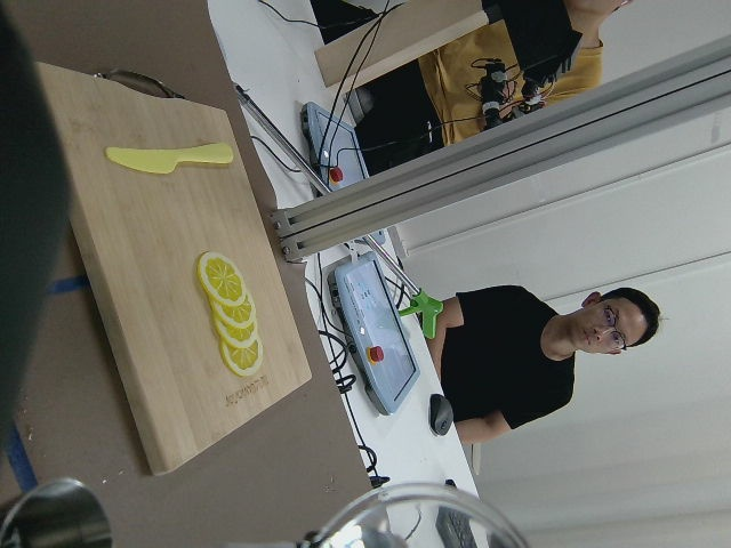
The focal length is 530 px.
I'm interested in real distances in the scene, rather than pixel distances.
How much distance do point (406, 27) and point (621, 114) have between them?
0.81 meters

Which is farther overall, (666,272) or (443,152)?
(666,272)

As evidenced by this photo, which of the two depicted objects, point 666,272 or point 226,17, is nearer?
point 226,17

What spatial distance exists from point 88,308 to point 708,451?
2695 millimetres

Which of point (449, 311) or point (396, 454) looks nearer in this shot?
point (396, 454)

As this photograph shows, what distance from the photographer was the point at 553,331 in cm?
168.7

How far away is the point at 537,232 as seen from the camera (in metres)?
2.41

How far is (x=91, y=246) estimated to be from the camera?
400 mm

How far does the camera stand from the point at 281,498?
1.746ft

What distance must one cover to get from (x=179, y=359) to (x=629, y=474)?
2599 millimetres

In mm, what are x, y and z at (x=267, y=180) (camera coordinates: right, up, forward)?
(-127, 117, 677)

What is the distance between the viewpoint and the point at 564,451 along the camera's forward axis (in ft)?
8.38

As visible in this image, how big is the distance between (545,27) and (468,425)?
1.21 m

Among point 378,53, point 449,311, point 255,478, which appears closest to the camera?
point 255,478

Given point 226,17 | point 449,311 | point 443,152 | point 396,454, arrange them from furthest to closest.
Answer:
point 449,311 > point 396,454 > point 226,17 > point 443,152

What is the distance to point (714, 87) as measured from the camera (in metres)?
0.48

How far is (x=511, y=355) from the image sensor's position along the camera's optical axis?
5.596ft

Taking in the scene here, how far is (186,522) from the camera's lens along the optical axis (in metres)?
0.42

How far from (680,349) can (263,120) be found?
2.16 m

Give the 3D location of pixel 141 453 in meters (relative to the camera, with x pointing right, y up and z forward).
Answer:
(-0.172, -0.138, 0.401)

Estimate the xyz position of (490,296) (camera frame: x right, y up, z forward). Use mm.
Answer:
(407, -79, 1739)

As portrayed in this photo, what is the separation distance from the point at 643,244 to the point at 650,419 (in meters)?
0.80

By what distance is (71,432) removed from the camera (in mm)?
358
